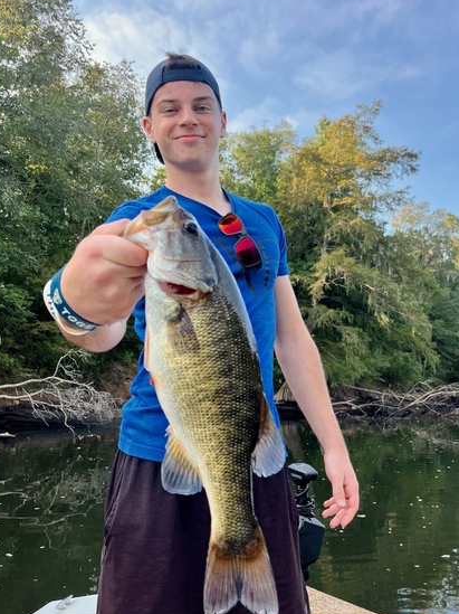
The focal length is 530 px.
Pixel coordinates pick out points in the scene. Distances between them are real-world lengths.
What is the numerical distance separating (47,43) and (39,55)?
1485mm

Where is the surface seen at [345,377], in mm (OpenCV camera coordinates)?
(4558, 2758, 20594)

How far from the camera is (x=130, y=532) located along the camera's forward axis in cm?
137

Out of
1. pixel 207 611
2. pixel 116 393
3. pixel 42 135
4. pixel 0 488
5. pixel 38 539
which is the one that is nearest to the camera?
pixel 207 611

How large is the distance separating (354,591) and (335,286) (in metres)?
17.7

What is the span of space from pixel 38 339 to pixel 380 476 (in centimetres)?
1111

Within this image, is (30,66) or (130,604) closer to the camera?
(130,604)

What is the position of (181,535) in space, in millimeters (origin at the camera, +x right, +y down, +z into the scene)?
(-124, 590, 1369)

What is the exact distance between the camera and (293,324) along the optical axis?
1774 millimetres

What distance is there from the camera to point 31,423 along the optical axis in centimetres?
1386

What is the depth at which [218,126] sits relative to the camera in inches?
64.7

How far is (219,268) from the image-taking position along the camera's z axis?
1.19 meters

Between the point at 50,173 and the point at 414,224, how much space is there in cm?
2488

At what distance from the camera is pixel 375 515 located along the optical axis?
7792 millimetres

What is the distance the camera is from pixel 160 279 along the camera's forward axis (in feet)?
3.75

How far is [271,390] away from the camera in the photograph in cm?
160

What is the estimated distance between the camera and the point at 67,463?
34.3 ft

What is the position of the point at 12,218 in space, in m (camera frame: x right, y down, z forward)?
(-5.62, -2.29, 13.72)

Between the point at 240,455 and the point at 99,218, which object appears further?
the point at 99,218

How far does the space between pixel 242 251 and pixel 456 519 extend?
297 inches

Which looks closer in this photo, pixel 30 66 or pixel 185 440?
pixel 185 440

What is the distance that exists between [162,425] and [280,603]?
590 mm

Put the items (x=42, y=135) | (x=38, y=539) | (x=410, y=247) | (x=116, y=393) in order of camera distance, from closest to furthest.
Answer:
(x=38, y=539), (x=42, y=135), (x=116, y=393), (x=410, y=247)
